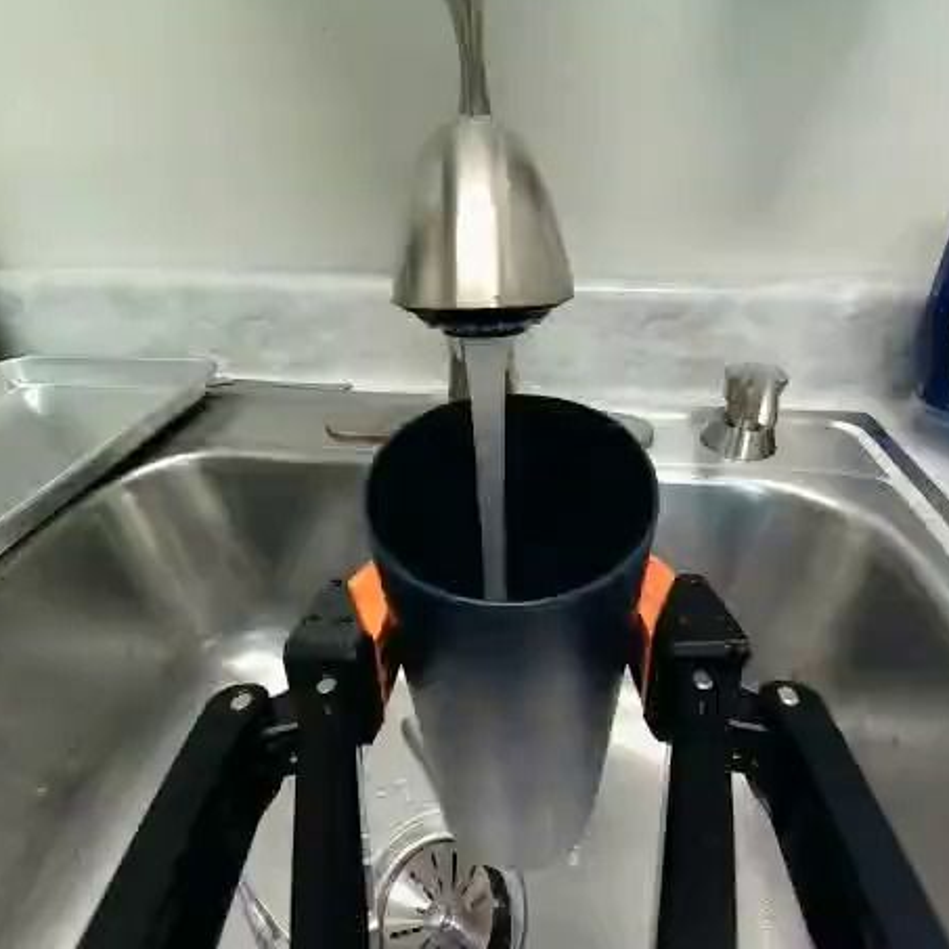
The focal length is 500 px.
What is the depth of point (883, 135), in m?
0.353
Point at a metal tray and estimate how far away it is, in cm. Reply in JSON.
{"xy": [30, 436], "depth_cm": 41.7}
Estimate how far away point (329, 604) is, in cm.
13.0
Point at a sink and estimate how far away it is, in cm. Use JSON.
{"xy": [93, 669], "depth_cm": 34.7}
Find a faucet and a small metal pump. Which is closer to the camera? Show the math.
Faucet: at (487, 237), depth ≈ 13.3 cm
Small metal pump: at (744, 409), depth ≈ 35.2 cm
Compare the depths: 13.3 < 35.2
Answer: faucet
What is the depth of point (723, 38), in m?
0.333
